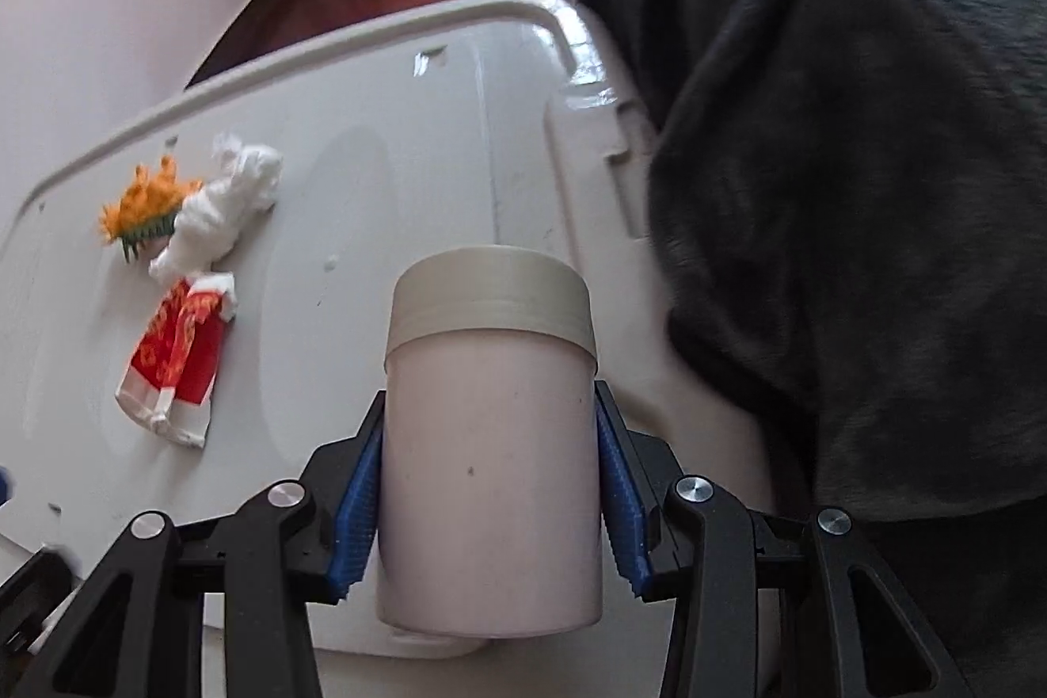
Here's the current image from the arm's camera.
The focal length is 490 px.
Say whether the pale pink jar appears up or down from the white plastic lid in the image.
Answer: down
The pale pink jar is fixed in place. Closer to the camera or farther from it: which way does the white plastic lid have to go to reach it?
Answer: closer
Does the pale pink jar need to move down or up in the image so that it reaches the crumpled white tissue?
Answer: up
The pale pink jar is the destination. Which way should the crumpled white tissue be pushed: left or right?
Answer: right
